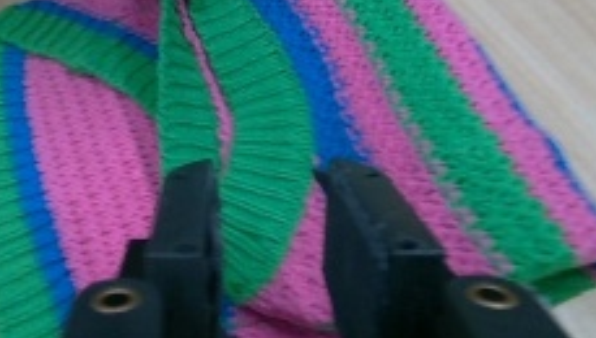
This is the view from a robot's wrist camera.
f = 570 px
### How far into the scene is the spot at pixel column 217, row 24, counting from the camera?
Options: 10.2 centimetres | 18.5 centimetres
18.5 centimetres

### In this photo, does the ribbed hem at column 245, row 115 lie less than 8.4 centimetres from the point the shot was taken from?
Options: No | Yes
No

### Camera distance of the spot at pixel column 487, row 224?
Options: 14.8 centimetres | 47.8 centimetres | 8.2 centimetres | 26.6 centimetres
14.8 centimetres

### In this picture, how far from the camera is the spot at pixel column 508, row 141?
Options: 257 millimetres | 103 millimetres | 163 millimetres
163 millimetres

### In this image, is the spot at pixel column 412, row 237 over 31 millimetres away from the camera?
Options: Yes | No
Yes

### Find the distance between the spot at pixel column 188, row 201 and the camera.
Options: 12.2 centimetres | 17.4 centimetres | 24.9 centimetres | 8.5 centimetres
8.5 centimetres

